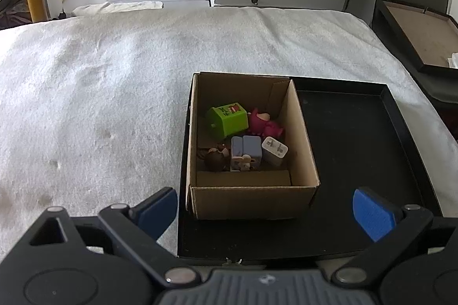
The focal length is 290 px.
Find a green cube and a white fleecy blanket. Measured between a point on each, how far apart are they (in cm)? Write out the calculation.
Green cube: at (227, 120), depth ≈ 40.3 cm
White fleecy blanket: at (70, 111), depth ≈ 43.8 cm
Offset in the image plane ≈ 29.6 cm
Depth offset = 43.8 - 40.3 = 3.5 cm
Distance = √(offset in the image plane² + depth offset²) = √(29.6² + 3.5²) = 29.8 cm
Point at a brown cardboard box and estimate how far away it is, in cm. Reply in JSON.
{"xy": [284, 192], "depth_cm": 30.7}
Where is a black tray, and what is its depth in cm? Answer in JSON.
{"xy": [362, 143], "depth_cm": 48.3}
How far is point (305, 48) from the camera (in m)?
0.693
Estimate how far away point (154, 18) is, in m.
0.722
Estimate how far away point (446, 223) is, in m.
0.081
